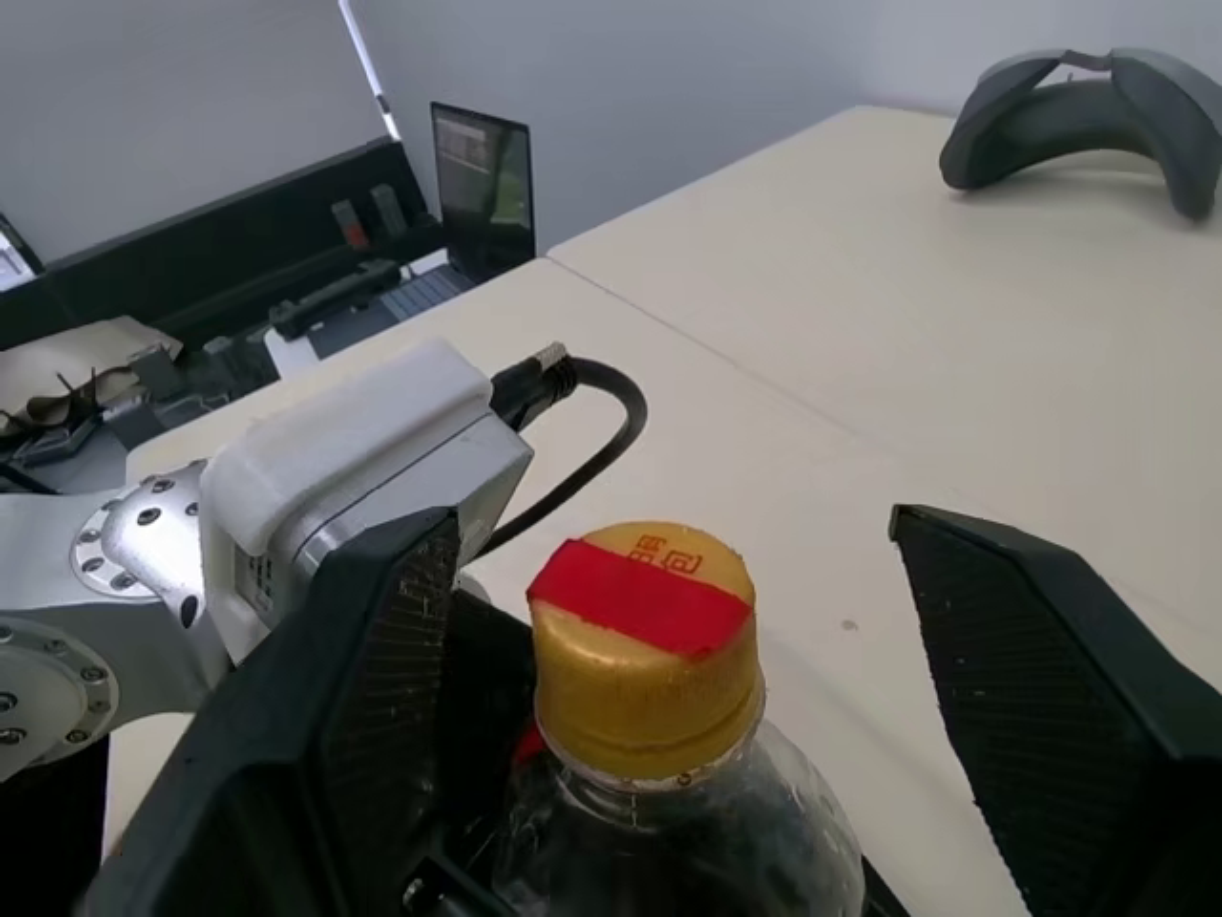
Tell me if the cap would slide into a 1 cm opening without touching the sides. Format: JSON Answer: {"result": false}
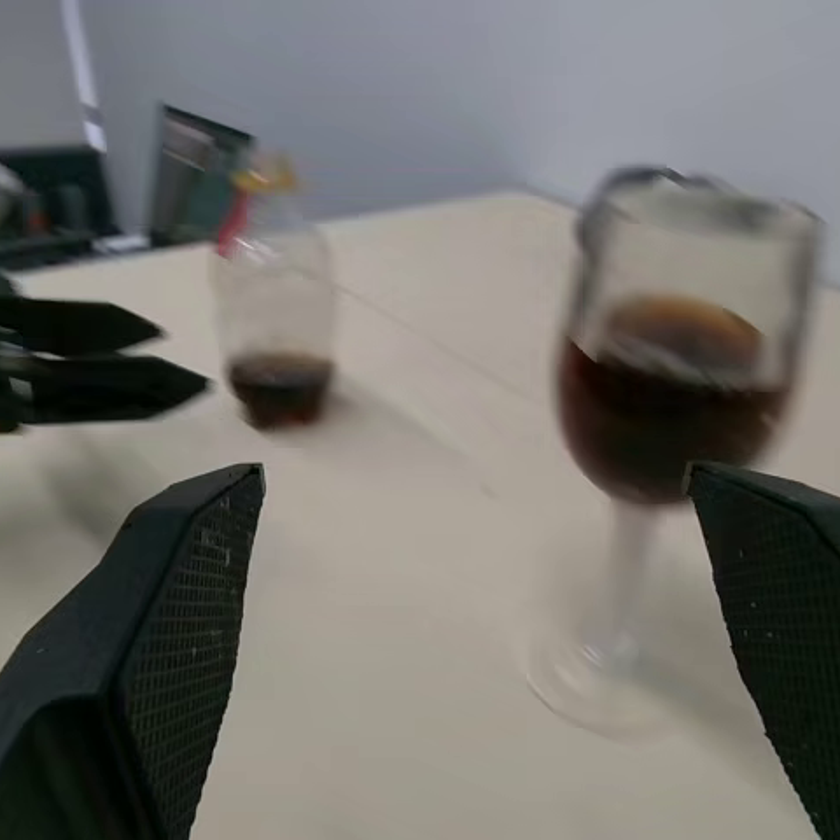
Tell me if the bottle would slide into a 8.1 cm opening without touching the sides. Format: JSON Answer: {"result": true}
